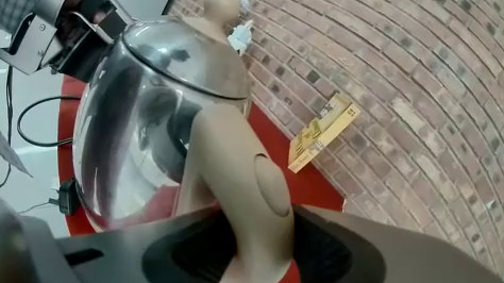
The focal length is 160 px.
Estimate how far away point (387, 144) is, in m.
0.424
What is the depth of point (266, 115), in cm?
63.9
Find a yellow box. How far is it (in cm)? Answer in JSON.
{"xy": [335, 116], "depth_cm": 38.5}
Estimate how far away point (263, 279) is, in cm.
8.5
